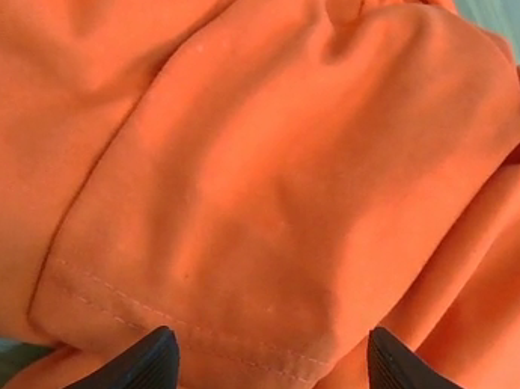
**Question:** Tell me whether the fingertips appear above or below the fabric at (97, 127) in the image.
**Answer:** below

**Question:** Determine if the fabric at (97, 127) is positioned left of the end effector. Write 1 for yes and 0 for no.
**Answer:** 1

